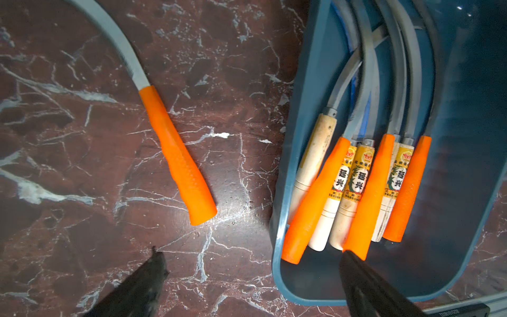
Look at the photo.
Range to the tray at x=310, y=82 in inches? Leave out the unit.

5.4

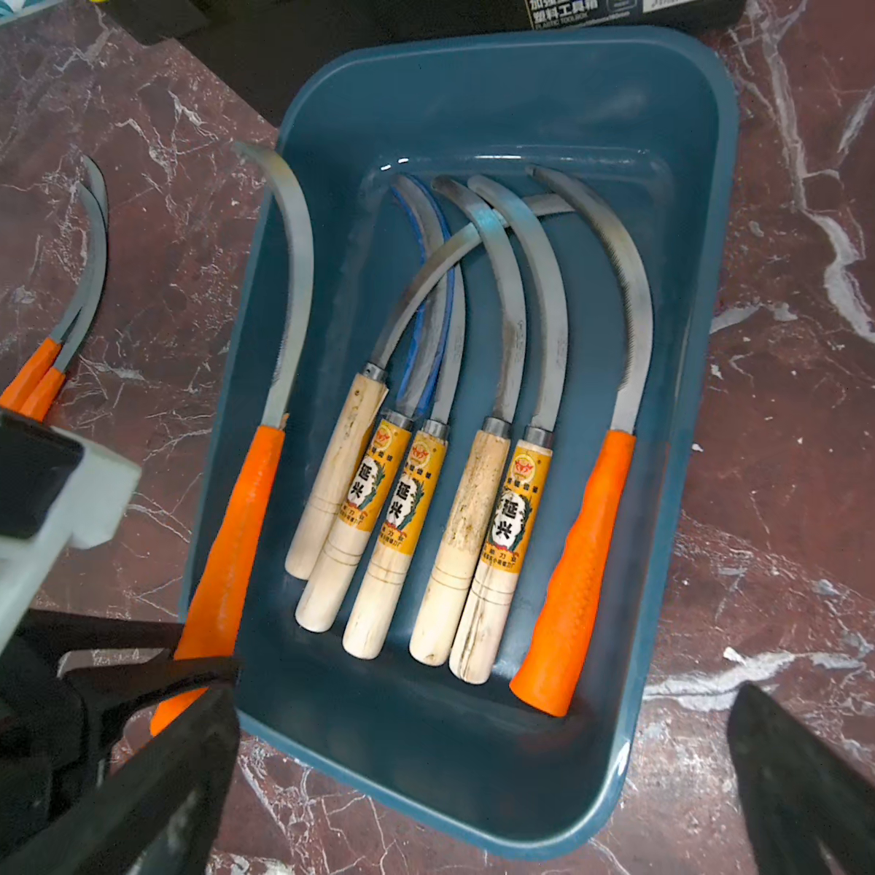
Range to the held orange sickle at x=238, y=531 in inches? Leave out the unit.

9.2

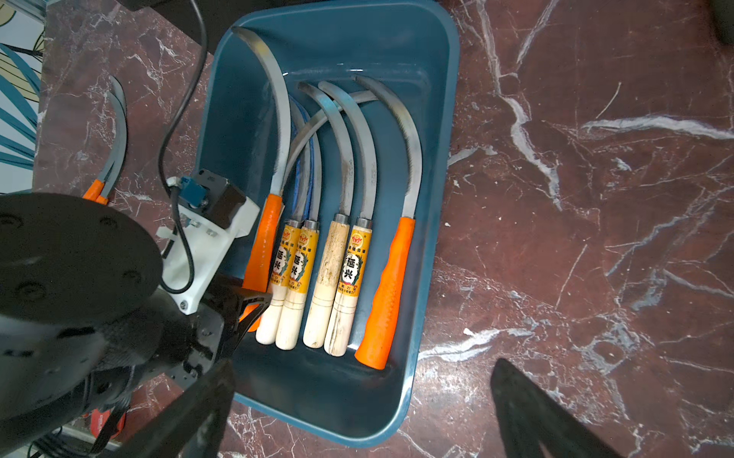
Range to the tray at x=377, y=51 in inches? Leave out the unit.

10.8

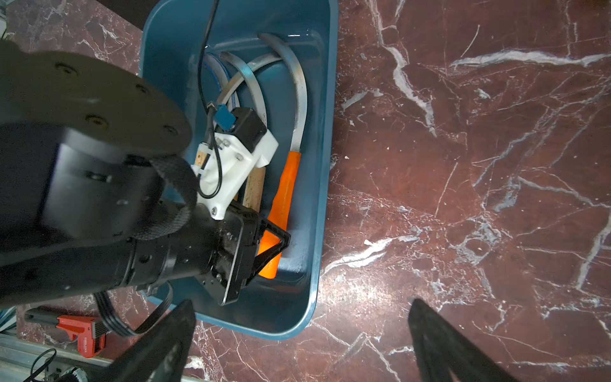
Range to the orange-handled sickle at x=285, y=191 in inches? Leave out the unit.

10.3

